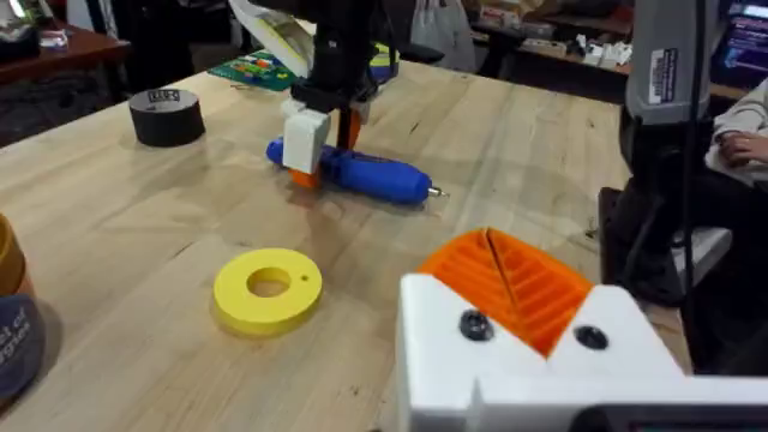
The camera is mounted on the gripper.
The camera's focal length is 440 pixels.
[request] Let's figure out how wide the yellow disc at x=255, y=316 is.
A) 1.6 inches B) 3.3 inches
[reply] B
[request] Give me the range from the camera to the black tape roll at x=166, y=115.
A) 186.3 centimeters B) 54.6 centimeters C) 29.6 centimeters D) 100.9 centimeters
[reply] B
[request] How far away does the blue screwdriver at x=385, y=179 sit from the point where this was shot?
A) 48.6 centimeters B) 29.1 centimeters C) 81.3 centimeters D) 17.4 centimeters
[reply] A
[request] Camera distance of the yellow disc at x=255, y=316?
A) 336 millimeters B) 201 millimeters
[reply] A
